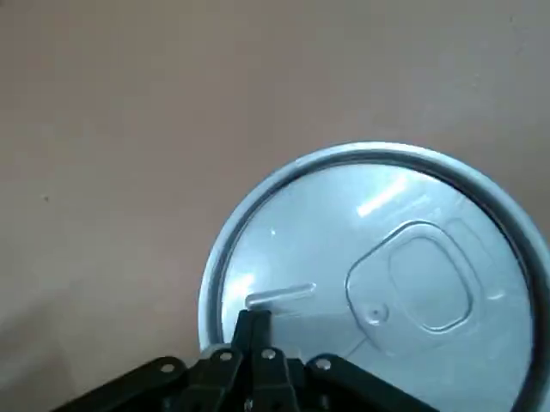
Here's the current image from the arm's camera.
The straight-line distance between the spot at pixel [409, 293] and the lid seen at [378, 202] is 4.9 cm.
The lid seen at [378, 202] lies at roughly 17.2 cm from the camera.
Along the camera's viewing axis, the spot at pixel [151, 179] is 38.5 cm out.
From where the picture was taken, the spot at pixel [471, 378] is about 15.8 cm away.
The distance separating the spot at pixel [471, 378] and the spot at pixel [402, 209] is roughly 8.7 cm.
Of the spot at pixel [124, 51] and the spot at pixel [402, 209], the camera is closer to the spot at pixel [402, 209].
